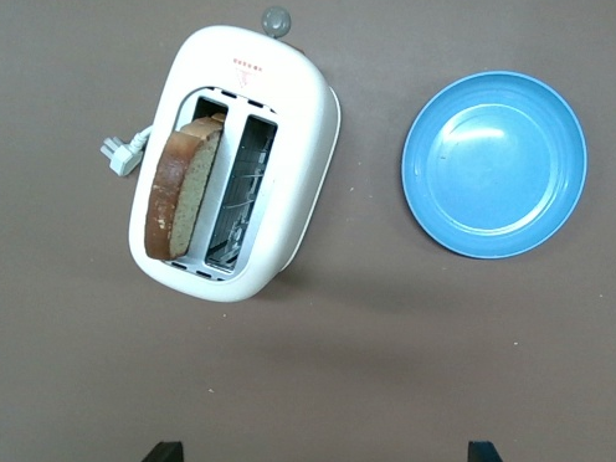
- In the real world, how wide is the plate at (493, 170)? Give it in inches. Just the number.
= 7.8
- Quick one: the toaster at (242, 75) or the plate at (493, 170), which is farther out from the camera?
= plate
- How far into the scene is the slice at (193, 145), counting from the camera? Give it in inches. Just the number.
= 13.1
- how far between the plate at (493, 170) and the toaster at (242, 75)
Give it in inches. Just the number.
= 11.5
